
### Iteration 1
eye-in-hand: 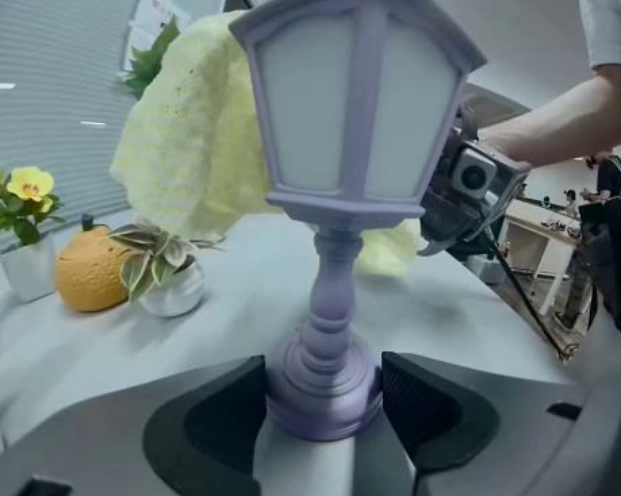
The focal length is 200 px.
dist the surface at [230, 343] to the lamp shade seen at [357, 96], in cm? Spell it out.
sixteen centimetres
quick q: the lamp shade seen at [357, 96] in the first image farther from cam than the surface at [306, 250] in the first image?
no

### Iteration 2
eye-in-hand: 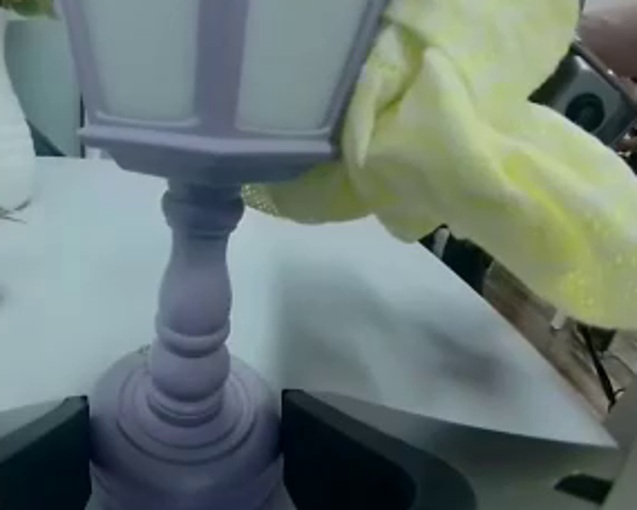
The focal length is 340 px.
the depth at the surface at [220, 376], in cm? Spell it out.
seven centimetres
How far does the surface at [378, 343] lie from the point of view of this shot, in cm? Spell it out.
twenty-one centimetres
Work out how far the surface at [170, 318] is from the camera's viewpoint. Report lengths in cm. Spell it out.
six centimetres
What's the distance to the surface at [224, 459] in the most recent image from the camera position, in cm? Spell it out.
seven centimetres
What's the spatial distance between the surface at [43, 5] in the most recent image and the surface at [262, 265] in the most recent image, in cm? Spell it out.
thirty-one centimetres
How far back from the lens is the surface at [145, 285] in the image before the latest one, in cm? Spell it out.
twelve centimetres
